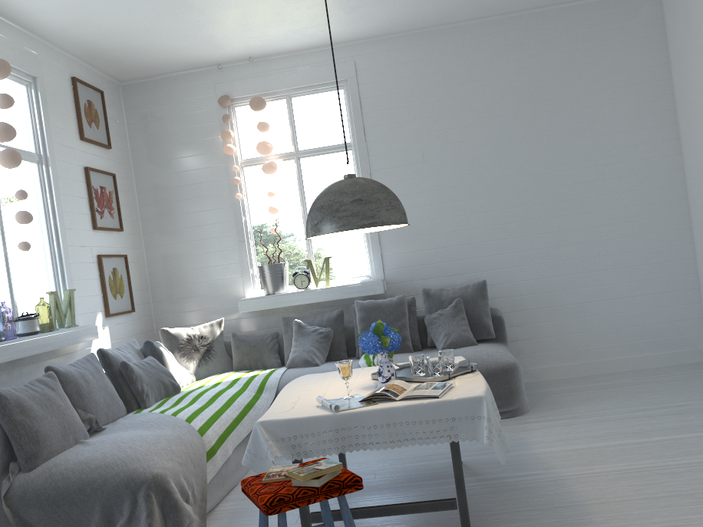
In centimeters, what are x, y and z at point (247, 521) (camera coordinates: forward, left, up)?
(398, 61, -152)

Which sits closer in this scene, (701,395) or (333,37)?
(701,395)

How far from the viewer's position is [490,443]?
302 cm

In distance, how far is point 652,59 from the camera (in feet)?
21.9

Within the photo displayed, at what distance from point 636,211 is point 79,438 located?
5.39m

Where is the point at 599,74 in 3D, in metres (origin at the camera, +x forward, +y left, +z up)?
(6.74, -2.45, 1.87)

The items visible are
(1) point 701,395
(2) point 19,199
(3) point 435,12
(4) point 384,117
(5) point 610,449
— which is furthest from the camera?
(4) point 384,117

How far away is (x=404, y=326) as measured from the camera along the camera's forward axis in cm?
634

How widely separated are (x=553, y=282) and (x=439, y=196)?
144 cm

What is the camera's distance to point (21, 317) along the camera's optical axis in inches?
193

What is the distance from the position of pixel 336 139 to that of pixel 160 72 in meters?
1.97

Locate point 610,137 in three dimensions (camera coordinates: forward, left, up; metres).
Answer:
(6.73, -2.56, 1.24)

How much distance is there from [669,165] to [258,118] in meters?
4.18

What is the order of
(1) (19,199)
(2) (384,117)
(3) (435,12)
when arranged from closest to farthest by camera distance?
(1) (19,199) → (3) (435,12) → (2) (384,117)

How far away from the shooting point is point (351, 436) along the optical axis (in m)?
3.22

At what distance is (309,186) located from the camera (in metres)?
7.16

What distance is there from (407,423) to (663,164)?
15.7 ft

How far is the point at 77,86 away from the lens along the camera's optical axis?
6.33m

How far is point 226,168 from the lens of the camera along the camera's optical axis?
7187 millimetres

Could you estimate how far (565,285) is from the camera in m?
6.80

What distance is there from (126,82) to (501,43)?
3929mm

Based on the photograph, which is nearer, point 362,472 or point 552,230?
point 362,472

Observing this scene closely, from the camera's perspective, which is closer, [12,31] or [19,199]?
[19,199]
